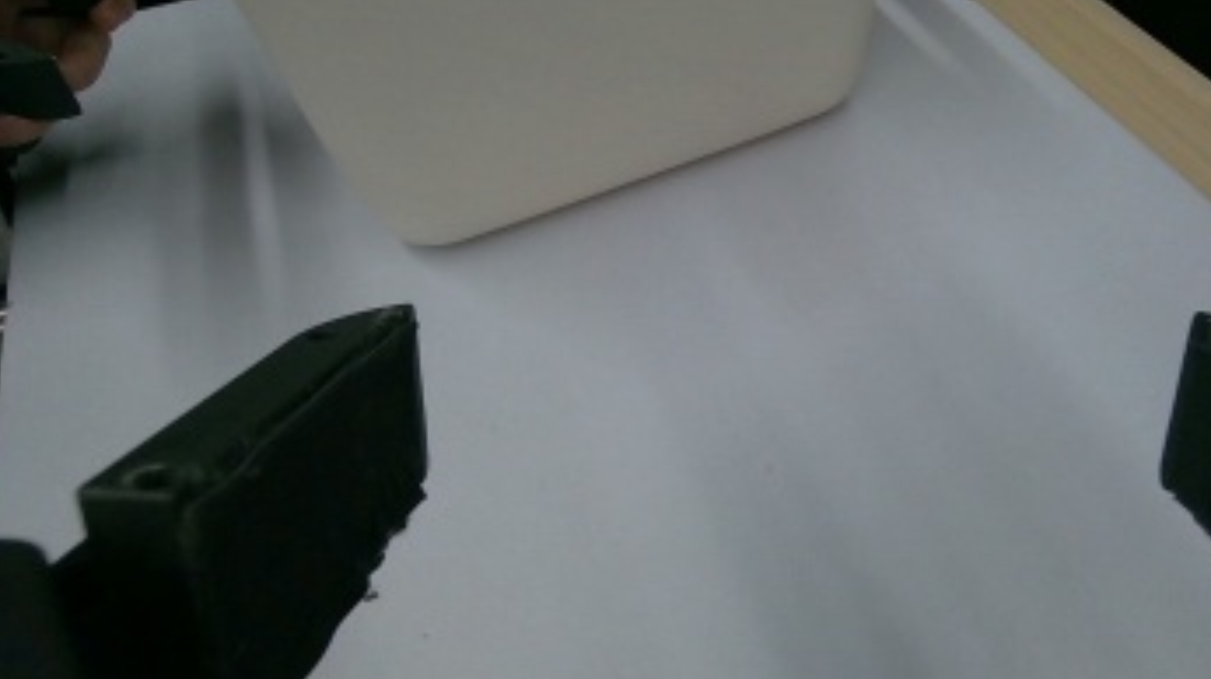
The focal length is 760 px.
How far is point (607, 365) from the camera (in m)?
0.301
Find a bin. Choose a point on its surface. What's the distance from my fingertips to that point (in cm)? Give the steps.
Where the fingertips would meet: pixel (776, 317), depth ≈ 11.2 cm
Bin: pixel (554, 29), depth ≈ 26.7 cm
Ahead = object depth − fingertip depth = 26.7 − 11.2 = 15.5 cm
Right of the fingertips ≈ -6.6 cm
Down from the fingertips ≈ -9.2 cm
Straight-line distance = √(ahead² + right² + down²) = √(15.5² + (-6.6)² + (-9.2)²) = 19.2 cm
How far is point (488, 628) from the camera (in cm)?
24.3
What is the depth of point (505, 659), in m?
0.237
